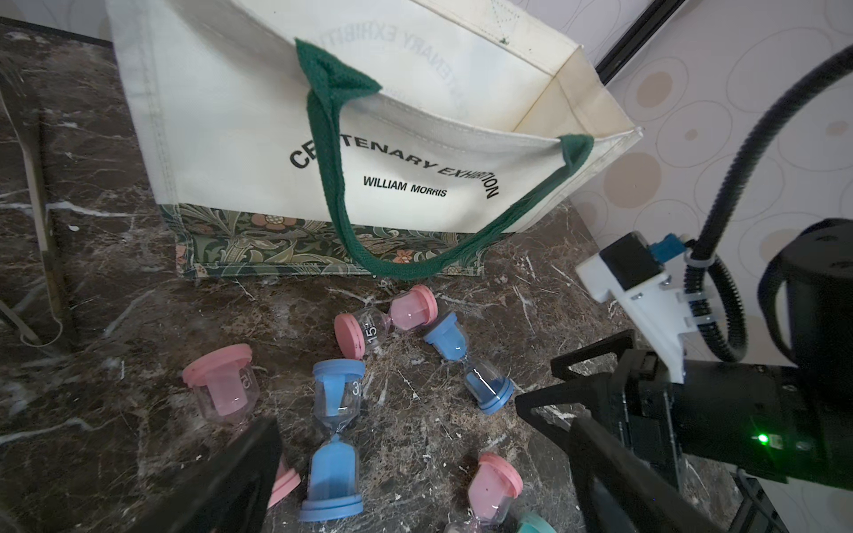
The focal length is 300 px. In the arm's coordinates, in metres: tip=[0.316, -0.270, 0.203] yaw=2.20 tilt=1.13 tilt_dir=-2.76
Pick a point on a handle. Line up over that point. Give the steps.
Handle: at (330, 185)
Going straight down, the gripper lands at: (316, 463)
Error right in the image ≈ -0.042 m (measured parallel to the ground, though from here the point appears right of the landing spot)
Error up in the image ≈ 0.114 m
Image right, in the arm's axes = (cos(yaw), sin(yaw)) = (cos(2.20), sin(2.20)) = (-0.589, 0.808)
Image up, in the arm's axes = (-sin(yaw), cos(yaw)) = (-0.808, -0.589)
Move = error right · image right + error up · image up = -0.042 · (-0.589, 0.808) + 0.114 · (-0.808, -0.589) = (-0.067, -0.101) m
Goal = tip + move = (0.316, -0.270) + (-0.067, -0.101) = (0.249, -0.371) m
Distance to move = √((-0.067)² + (-0.101)²) = 0.121 m
Lined up before moving (within 0.02 m)? 0.121 ≥ 0.02, so no
